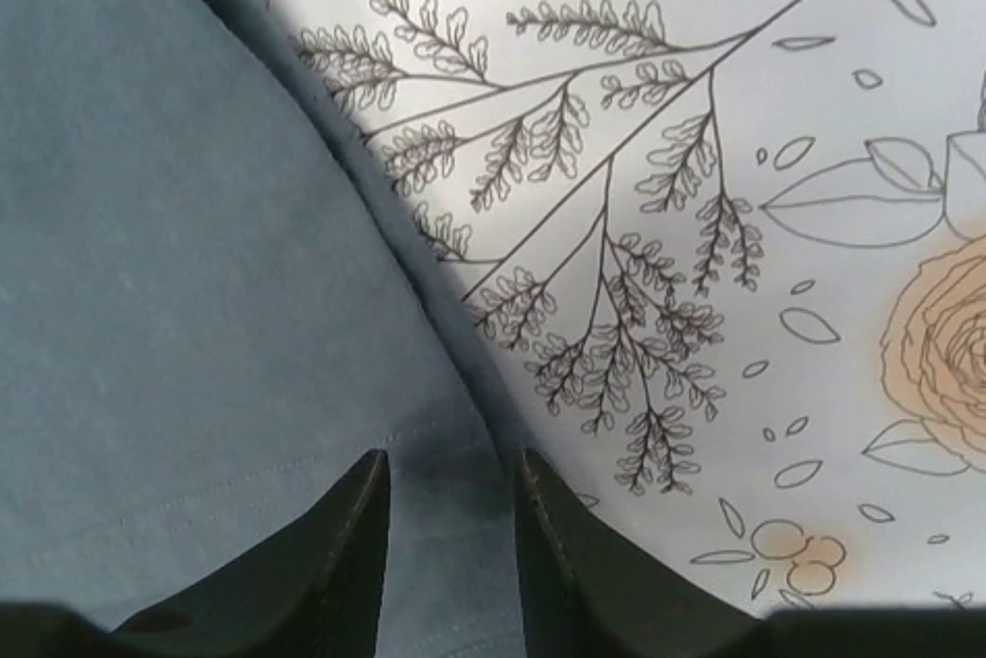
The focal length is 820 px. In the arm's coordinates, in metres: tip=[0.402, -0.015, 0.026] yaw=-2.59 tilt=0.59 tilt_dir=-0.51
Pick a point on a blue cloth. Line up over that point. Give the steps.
Blue cloth: pixel (117, 295)
Where the gripper would land: (466, 444)
Gap right in the image ≈ -0.077 m
Gap up in the image ≈ 0.023 m
Image right, in the arm's axes = (cos(yaw), sin(yaw)) = (cos(-2.59), sin(-2.59)) = (-0.852, -0.524)
Image up, in the arm's axes = (-sin(yaw), cos(yaw)) = (0.524, -0.852)
Move = gap right * image right + gap up * image up = -0.077 * (-0.852, -0.524) + 0.023 * (0.524, -0.852) = (0.078, 0.021) m
Goal = tip + move = (0.402, -0.015) + (0.078, 0.021) = (0.480, 0.006) m
Distance to move = sqrt(0.078^2 + 0.021^2) = 0.081 m
Already lined up (within 0.02 m)? 0.081 >= 0.02, so no
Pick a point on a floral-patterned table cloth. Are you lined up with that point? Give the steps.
Floral-patterned table cloth: pixel (744, 135)
Where the gripper would land: (466, 444)
Gap right in the image ≈ 0.045 m
Gap up in the image ≈ 0.059 m
Image right, in the arm's axes = (cos(yaw), sin(yaw)) = (cos(-2.59), sin(-2.59)) = (-0.852, -0.524)
Image up, in the arm's axes = (-sin(yaw), cos(yaw)) = (0.524, -0.852)
Move = gap right * image right + gap up * image up = 0.045 * (-0.852, -0.524) + 0.059 * (0.524, -0.852) = (-0.007, -0.074) m
Goal = tip + move = (0.402, -0.015) + (-0.007, -0.074) = (0.395, -0.089) m
Distance to move = sqrt((-0.007)^2 + (-0.074)^2) = 0.074 m
Lined up (within 0.02 m)? 0.074 >= 0.02, so no
